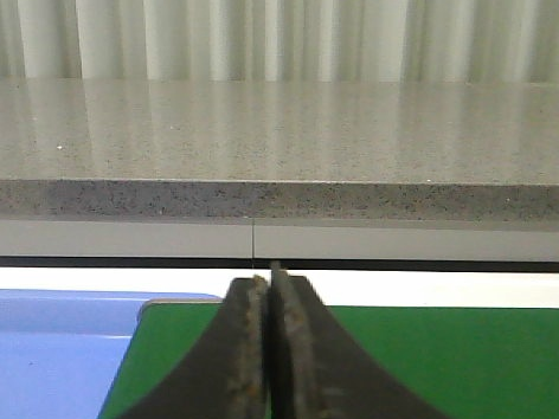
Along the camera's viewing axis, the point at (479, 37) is 41.9 inches out.
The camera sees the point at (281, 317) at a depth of 4.1 inches.
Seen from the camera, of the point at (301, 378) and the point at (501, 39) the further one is the point at (501, 39).
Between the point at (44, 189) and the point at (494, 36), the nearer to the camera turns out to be the point at (44, 189).
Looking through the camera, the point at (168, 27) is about 42.4 inches away.
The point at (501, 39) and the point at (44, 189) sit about 33.8 inches from each other.
